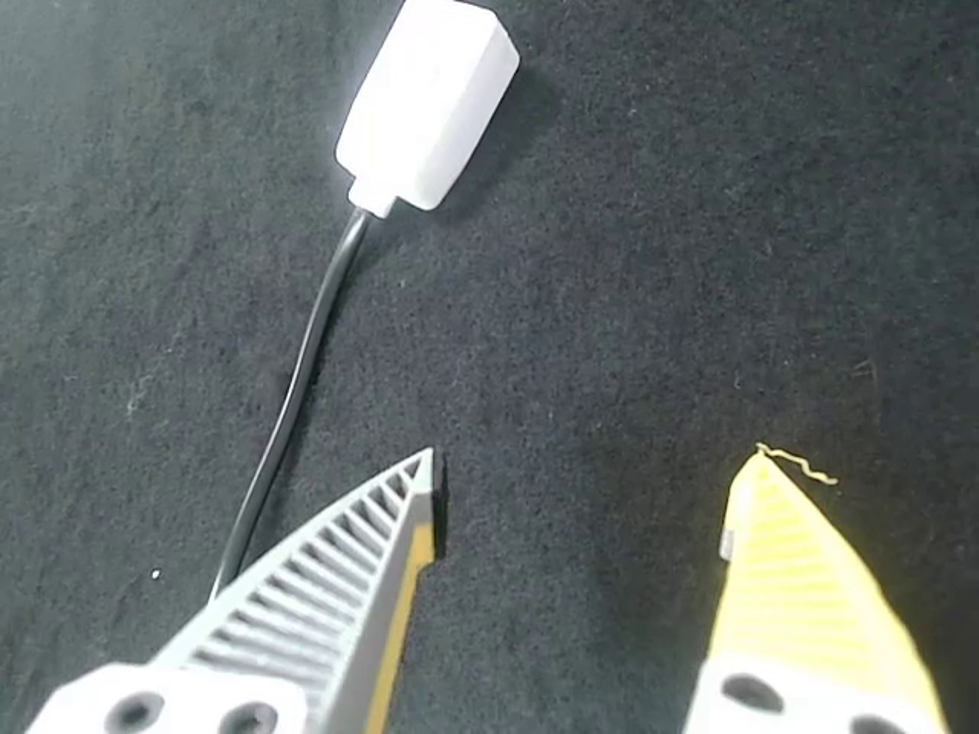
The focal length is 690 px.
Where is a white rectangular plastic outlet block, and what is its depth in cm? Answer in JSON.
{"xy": [444, 69], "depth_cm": 17.8}
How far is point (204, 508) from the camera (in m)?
0.20
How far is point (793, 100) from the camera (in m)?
0.17
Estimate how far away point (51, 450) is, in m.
0.22
